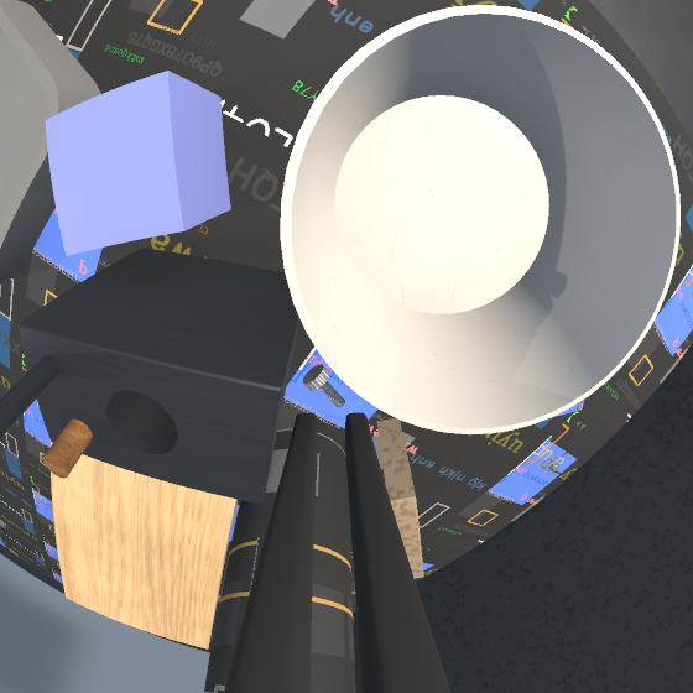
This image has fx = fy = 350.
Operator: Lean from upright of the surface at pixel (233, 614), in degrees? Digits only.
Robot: 0
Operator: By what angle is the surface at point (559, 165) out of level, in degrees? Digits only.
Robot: 80
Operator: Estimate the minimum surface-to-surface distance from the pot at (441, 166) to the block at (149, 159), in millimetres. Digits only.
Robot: 31
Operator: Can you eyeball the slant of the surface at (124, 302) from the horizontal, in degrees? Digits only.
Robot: 90
